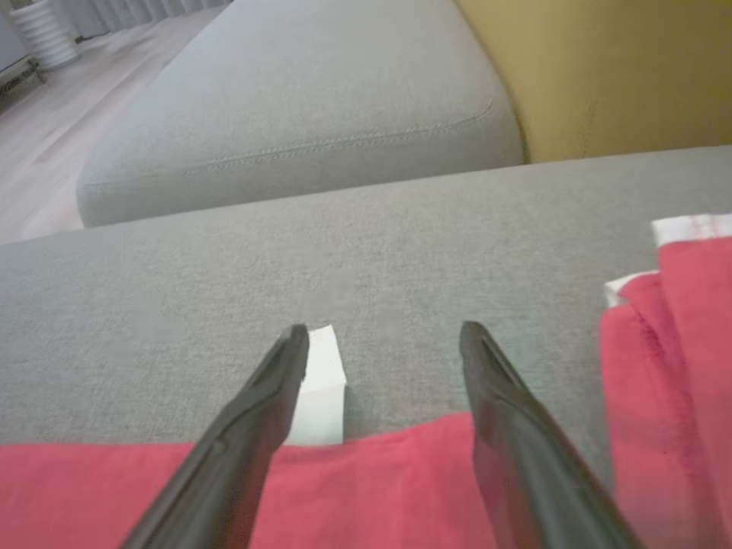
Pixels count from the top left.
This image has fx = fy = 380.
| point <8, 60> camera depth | 221.7cm |
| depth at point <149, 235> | 28.2cm |
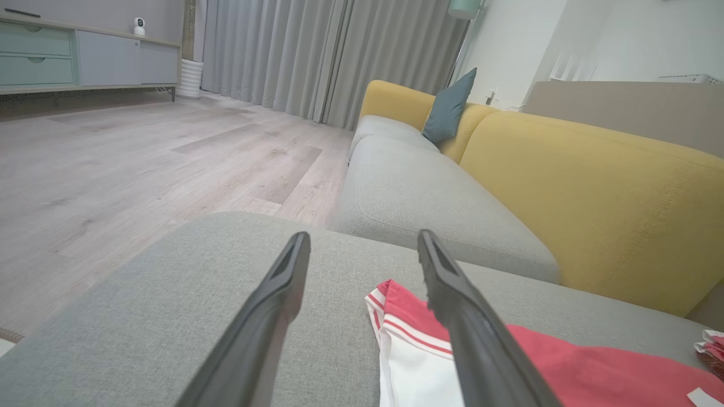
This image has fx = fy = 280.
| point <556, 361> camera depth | 25.8cm |
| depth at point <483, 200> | 88.0cm |
